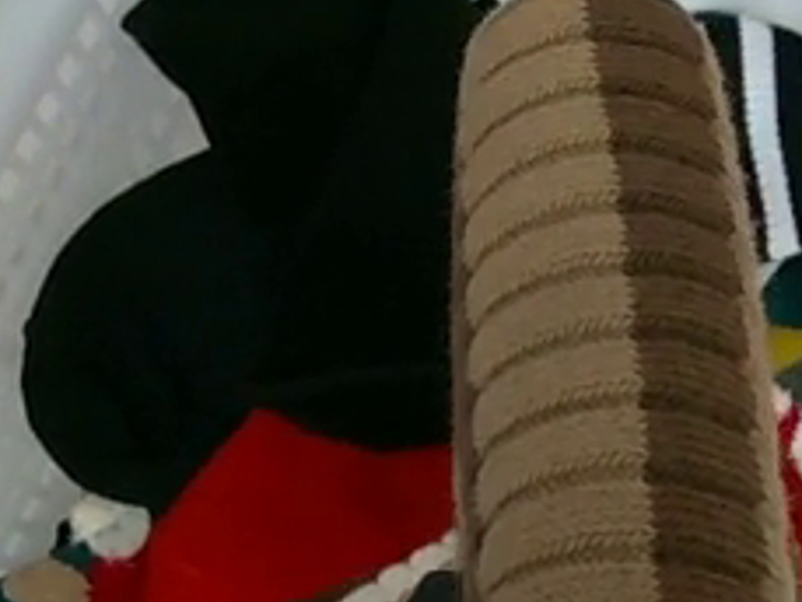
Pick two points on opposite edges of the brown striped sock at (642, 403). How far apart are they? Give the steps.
Physical size ≈ 2.4 cm
Opposite edges: (456, 414), (768, 397)
Size in the image = sqrt((768 - 456)^2 + (414 - 397)^2) = 312 px
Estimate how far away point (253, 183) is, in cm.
32.8
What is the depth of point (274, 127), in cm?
32.3
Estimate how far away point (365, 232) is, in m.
0.320
